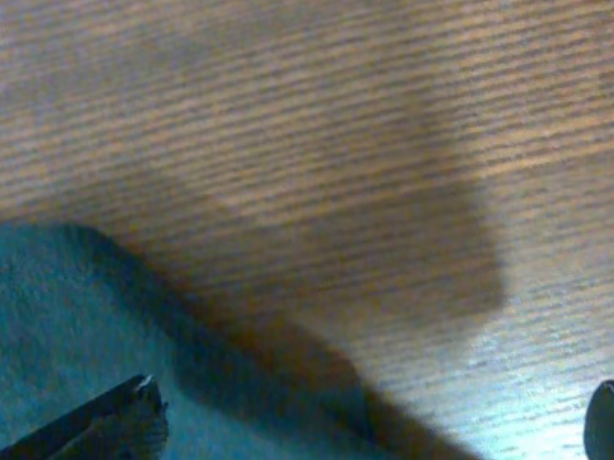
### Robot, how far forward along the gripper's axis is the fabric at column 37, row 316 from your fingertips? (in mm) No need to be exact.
Approximately 27 millimetres.

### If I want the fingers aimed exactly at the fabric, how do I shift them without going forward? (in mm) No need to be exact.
Left: 83 millimetres / up: 0 millimetres.

